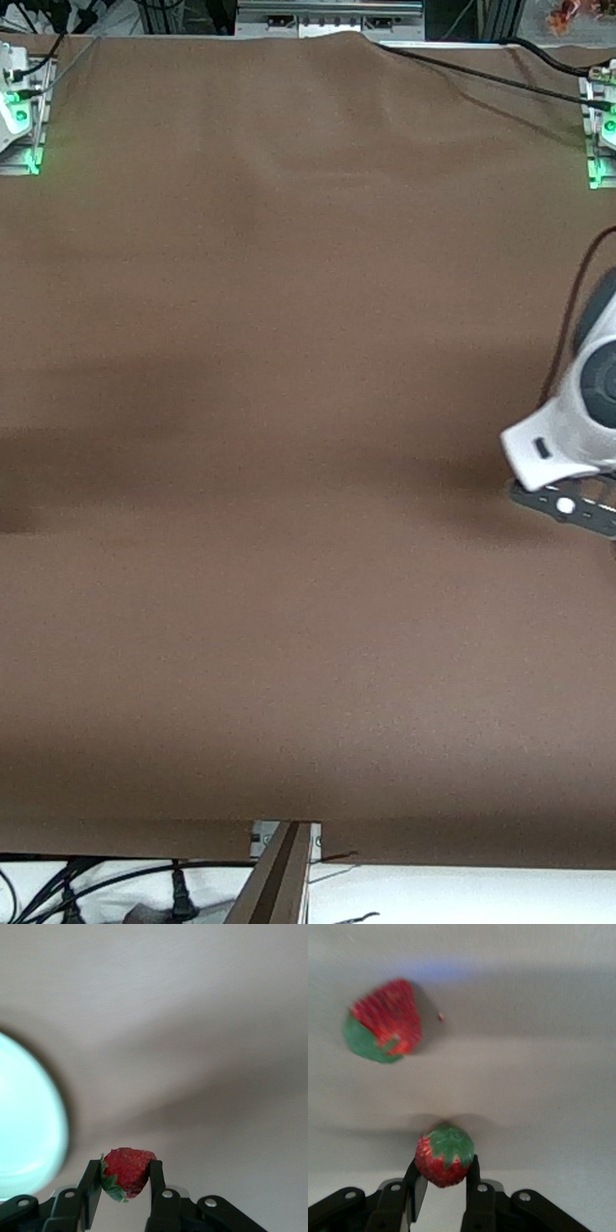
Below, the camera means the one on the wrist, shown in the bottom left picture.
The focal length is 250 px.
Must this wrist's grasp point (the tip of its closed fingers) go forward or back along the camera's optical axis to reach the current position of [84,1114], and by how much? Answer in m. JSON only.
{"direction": "forward", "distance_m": 0.089}

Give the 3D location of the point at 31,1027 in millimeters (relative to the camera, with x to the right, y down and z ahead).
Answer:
(-117, -48, 230)

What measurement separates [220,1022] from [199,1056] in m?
0.035

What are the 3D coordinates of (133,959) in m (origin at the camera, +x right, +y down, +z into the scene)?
(-0.017, -0.099, 0.207)

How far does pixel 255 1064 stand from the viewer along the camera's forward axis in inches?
8.87

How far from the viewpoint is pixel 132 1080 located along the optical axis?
238mm

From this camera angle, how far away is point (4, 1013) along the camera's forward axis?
0.749 ft

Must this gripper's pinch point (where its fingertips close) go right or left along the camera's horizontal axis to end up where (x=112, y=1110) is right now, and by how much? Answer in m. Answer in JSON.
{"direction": "left", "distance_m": 0.022}

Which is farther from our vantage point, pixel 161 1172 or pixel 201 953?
pixel 201 953

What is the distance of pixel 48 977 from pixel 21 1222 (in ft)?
0.638

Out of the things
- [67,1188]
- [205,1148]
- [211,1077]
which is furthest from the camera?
[205,1148]

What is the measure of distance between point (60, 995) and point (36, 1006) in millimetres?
26

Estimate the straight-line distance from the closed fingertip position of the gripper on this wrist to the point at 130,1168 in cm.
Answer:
2.1

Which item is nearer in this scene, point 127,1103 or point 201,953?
point 201,953

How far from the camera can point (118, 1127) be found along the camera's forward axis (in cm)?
25.3

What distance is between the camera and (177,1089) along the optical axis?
23.8 cm

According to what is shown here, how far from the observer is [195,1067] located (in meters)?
0.230

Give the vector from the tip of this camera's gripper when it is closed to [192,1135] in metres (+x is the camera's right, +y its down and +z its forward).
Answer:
(0.058, -0.007, 0.088)

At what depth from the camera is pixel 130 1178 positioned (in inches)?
5.64

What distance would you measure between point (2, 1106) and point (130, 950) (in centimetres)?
20.2

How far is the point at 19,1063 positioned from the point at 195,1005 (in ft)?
0.575

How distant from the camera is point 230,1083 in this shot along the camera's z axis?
0.232 metres

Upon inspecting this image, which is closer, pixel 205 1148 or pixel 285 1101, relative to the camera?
pixel 285 1101

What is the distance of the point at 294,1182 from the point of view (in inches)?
10.11

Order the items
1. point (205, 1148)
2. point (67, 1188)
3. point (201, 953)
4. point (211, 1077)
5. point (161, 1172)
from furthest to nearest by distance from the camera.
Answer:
point (205, 1148) > point (211, 1077) > point (201, 953) > point (161, 1172) > point (67, 1188)

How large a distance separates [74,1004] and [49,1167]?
0.170 metres

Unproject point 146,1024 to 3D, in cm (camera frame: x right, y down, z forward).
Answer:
(-0.7, -4.8, 22.2)
